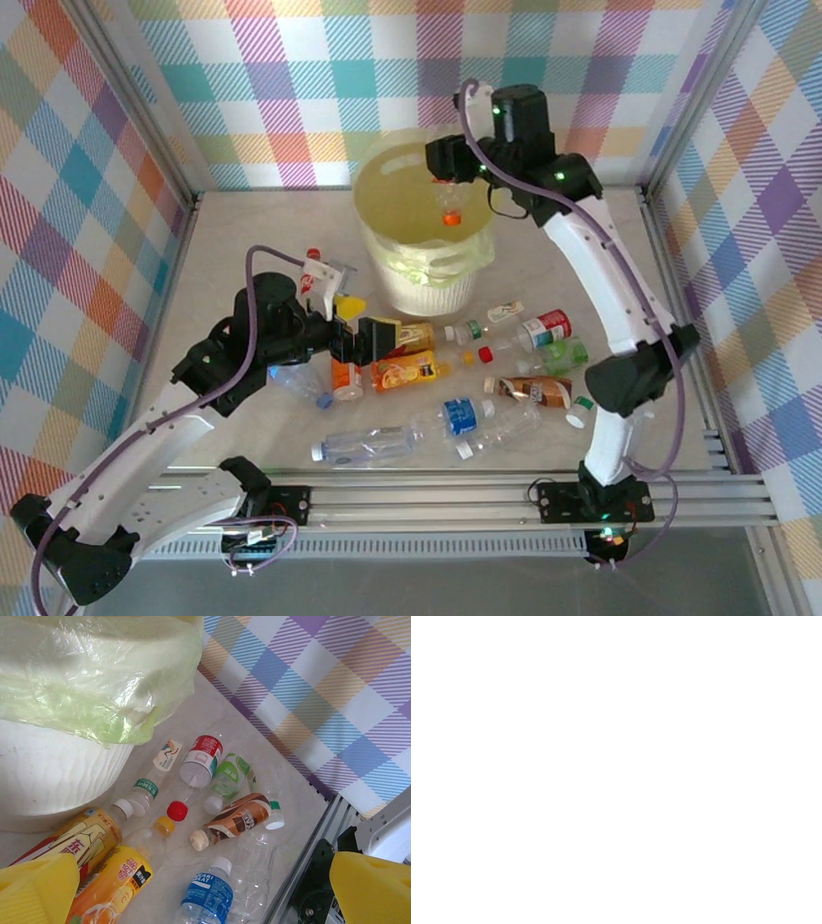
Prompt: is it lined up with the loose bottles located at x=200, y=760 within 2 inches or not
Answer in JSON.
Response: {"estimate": false}

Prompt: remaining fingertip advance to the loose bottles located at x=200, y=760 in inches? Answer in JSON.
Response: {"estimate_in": 13.9}

